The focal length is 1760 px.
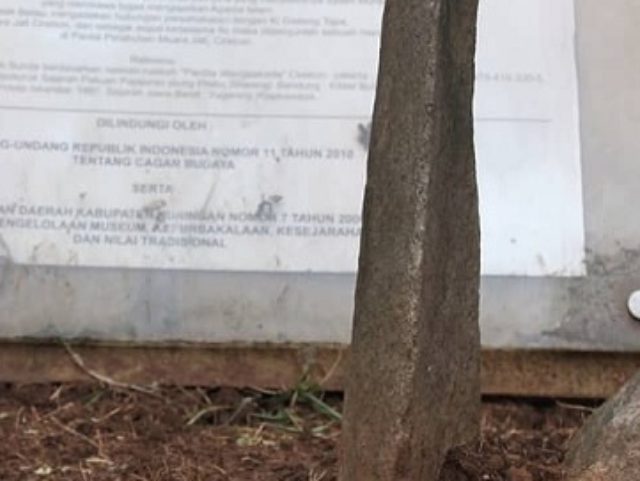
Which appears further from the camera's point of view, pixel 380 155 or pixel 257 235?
pixel 257 235

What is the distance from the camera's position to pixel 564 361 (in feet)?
9.73

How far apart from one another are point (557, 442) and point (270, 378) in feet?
1.62

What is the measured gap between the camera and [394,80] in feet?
7.09

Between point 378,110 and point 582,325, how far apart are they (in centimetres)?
89

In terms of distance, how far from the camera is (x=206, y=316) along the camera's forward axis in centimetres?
293

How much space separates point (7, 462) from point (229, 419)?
0.37 meters

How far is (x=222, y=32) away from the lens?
302 centimetres

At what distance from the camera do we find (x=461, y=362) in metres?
2.25

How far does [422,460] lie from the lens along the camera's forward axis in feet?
7.24

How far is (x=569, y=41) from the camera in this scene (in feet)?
10.1

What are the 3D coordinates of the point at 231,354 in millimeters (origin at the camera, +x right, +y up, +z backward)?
(-148, -189, -2952)

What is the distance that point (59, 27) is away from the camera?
2998 mm

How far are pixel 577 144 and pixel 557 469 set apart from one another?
78 centimetres

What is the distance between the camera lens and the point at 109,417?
2.86 meters

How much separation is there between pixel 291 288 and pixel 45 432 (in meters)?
0.47

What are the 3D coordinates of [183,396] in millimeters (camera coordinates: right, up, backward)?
(-227, -259, -2930)

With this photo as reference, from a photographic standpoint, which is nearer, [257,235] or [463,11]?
[463,11]

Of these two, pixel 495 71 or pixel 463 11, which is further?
pixel 495 71

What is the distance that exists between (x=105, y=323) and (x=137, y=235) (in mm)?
157

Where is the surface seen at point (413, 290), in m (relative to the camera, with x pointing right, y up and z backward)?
(0.11, -0.06, -2.14)
